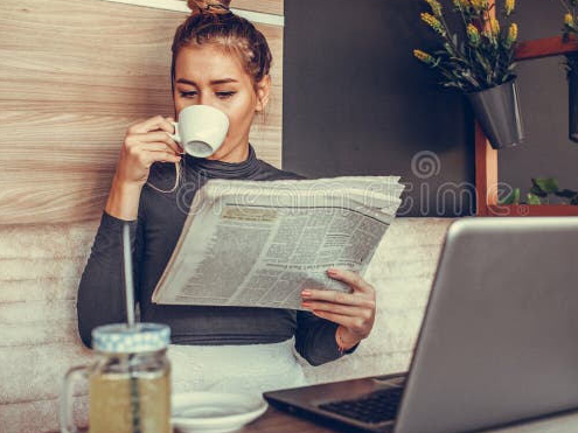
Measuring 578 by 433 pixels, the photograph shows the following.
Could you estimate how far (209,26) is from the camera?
1.60 m

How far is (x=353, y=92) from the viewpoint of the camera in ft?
7.25

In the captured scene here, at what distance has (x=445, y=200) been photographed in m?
2.39

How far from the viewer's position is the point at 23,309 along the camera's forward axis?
1472mm

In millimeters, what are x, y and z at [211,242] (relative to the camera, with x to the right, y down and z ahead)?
(-110, 36, 1114)

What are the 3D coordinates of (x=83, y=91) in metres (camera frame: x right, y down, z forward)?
(-0.45, -0.28, 1.72)

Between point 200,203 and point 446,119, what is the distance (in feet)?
4.99

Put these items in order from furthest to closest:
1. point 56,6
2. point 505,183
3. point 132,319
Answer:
point 505,183, point 56,6, point 132,319

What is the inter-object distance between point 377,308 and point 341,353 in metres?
0.28

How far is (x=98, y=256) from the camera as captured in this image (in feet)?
4.57

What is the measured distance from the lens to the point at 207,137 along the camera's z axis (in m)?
1.39

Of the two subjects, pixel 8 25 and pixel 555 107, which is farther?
pixel 555 107

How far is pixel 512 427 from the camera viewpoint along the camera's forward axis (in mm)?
934

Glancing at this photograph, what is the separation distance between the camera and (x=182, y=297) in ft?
4.02

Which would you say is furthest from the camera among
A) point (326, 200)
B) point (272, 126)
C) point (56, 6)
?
point (272, 126)

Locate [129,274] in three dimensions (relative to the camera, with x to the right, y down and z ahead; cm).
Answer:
(-18, 6, 87)

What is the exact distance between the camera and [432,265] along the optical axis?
1921 mm

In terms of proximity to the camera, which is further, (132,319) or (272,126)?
(272,126)

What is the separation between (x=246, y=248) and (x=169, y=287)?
14 cm

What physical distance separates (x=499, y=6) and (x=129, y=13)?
4.32 feet

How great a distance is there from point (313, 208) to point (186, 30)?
0.67 meters

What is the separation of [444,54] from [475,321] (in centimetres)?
159

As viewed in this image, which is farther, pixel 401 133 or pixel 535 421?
pixel 401 133
